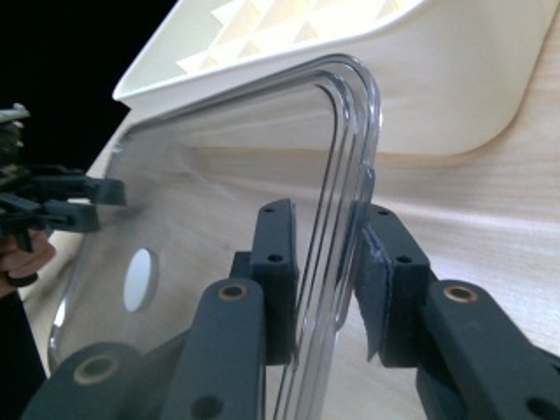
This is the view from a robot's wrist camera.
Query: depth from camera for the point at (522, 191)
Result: 13.7 centimetres.
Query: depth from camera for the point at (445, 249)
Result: 14.5 centimetres.
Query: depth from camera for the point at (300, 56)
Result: 13.5 centimetres.
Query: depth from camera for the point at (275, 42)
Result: 24.7 centimetres.
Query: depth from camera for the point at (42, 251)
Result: 36.1 centimetres.
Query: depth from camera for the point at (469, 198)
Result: 14.9 centimetres.
